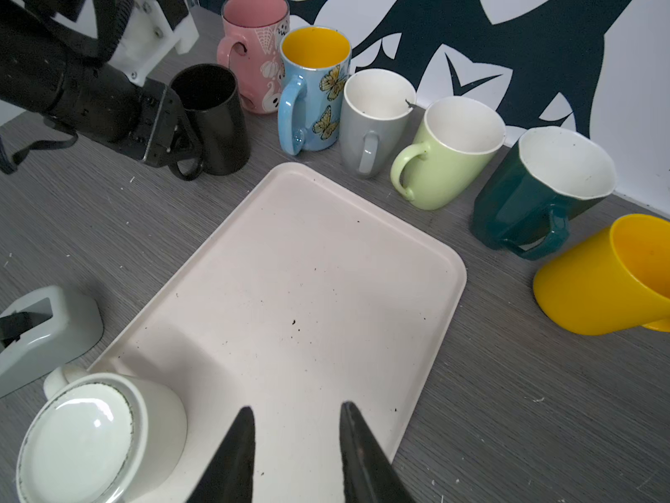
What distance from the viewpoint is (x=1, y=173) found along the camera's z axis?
1.106 ft

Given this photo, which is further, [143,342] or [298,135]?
[298,135]

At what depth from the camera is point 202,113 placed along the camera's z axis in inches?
11.58

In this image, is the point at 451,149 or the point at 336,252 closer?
the point at 451,149

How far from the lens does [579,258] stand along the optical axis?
29.2 cm

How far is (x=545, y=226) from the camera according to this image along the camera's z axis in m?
0.292

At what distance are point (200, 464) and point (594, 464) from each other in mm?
347

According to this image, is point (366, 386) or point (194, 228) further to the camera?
point (194, 228)

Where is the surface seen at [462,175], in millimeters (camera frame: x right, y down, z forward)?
(130, -75, 313)

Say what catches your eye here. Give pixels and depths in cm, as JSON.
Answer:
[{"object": "tray", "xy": [307, 260], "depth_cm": 33.0}, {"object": "pink mug", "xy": [253, 44], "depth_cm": 34.1}, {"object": "black mug", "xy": [216, 122], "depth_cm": 30.9}, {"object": "white mug", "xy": [90, 435], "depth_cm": 16.6}]

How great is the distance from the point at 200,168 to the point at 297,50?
0.186 m

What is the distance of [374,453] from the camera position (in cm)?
7.1

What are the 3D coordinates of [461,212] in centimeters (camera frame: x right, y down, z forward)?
(16.2, -4.7, 38.9)

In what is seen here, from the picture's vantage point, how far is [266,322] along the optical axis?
0.960 ft

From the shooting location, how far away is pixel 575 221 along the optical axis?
0.404 metres

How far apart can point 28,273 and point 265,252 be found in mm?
274

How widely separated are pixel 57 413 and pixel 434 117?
0.411 meters

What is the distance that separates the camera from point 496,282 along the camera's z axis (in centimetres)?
34.8
